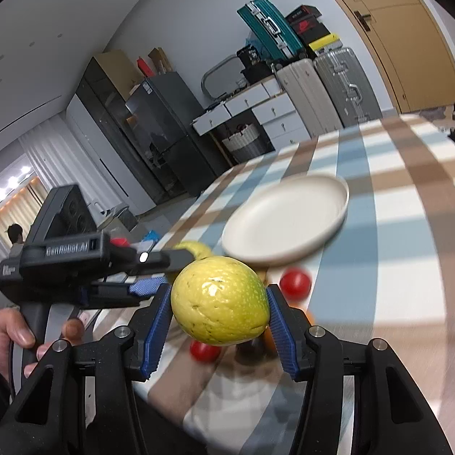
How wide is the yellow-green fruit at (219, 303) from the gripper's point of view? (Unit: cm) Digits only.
4.8
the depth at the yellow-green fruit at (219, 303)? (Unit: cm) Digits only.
9.8
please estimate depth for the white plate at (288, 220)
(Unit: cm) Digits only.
31.4
